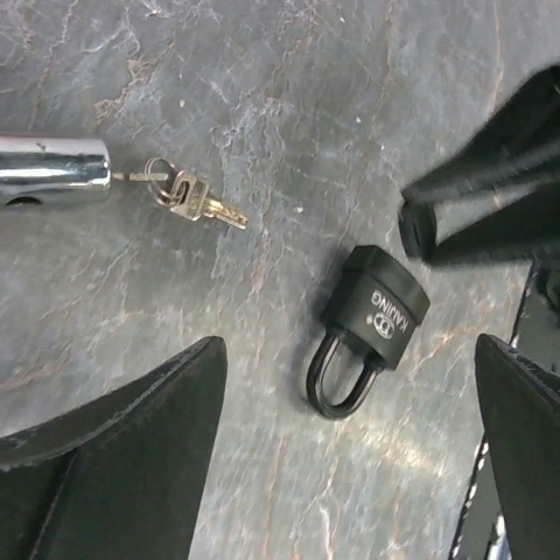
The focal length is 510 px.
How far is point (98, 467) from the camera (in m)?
0.07
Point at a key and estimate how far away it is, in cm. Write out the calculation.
Pixel: (200, 204)
Edge pixels: (172, 189), (246, 220)
Size in the image = sqrt((246 - 172)**2 + (220 - 189)**2) = 80 px
Actual size ~ 3.7 cm
Depth = focal length * actual size / size in the image = 510 * 3.7 / 80 = 23.6 cm
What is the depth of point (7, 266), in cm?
17.3
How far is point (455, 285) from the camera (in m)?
0.36
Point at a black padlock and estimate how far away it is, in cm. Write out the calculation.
Pixel: (376, 309)
Edge pixels: (317, 411), (398, 264)
Size in the image = sqrt((398 - 317)**2 + (411 - 264)**2) = 168 px
Actual size ~ 8.7 cm
Depth = focal length * actual size / size in the image = 510 * 8.7 / 168 = 26.4 cm
